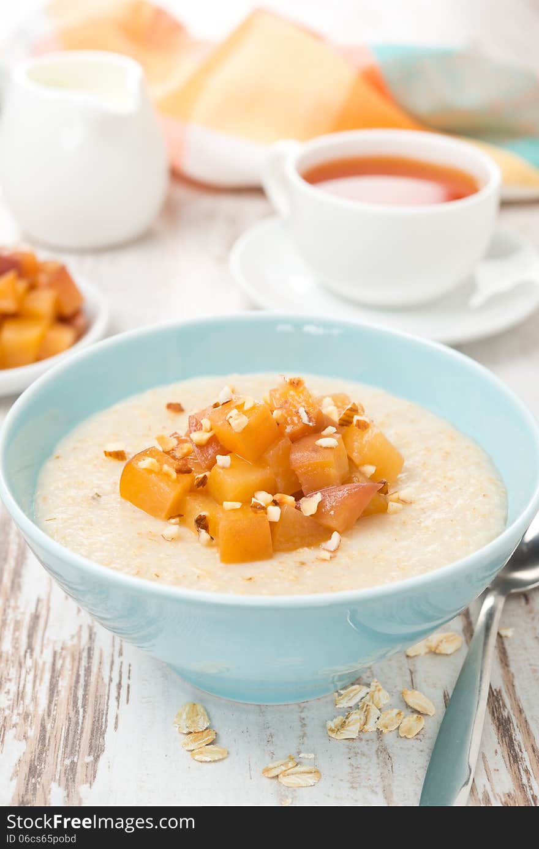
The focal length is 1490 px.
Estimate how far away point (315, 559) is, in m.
0.42
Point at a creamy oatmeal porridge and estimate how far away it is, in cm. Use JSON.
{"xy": [351, 558], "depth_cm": 42.5}
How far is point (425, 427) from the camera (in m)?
0.49
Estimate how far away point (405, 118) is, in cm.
82.0
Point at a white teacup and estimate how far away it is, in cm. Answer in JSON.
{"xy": [383, 230], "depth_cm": 63.2}
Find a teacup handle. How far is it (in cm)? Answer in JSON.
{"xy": [278, 175], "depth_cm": 70.0}
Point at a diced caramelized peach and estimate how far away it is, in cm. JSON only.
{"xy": [155, 484], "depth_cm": 43.9}
